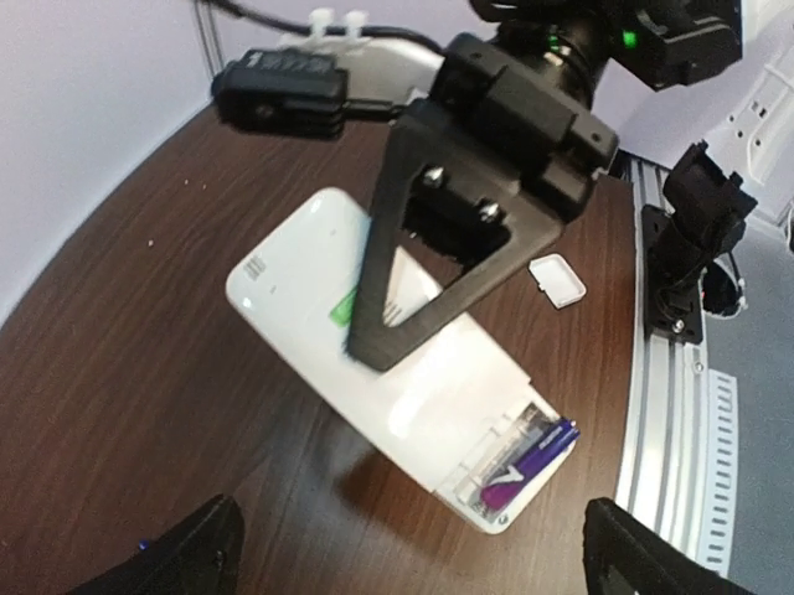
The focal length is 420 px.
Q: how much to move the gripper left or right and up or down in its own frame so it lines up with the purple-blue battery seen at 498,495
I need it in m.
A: right 0.032; down 0.033
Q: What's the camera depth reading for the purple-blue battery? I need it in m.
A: 0.140
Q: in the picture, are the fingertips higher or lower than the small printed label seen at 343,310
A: lower
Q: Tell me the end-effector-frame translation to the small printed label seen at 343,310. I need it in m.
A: left 0.023; up 0.031; forward 0.060
